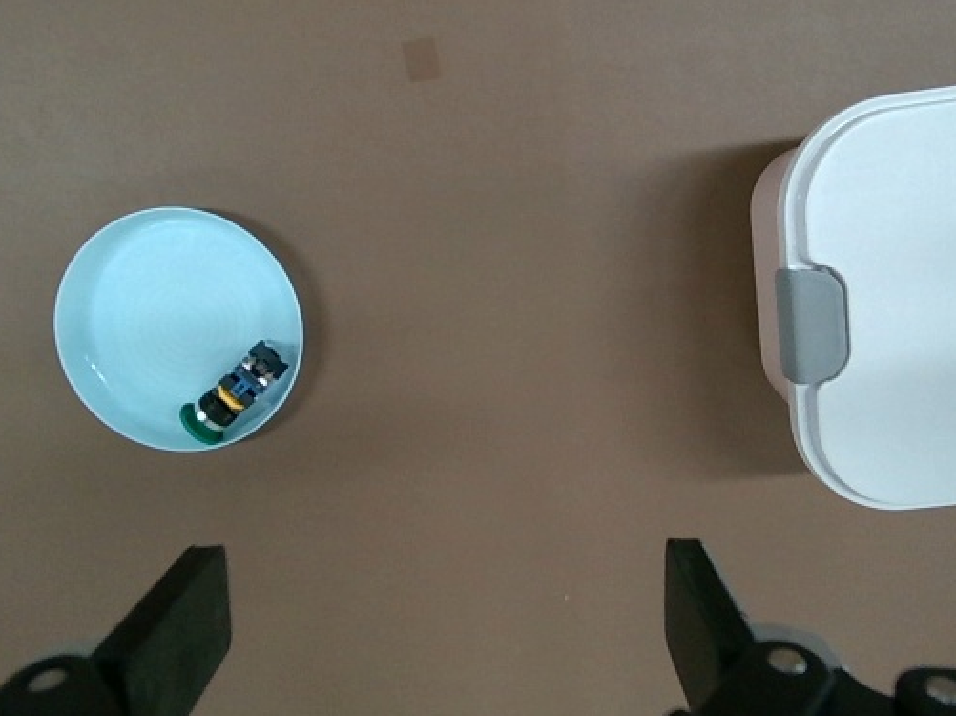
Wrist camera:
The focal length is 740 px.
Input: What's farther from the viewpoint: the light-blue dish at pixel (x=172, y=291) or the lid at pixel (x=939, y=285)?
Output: The light-blue dish, it's more distant.
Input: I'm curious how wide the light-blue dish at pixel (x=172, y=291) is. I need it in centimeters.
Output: It's about 18.5 cm across.
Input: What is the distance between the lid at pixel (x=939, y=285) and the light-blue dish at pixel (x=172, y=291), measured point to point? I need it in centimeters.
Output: My estimate is 51.4 cm.
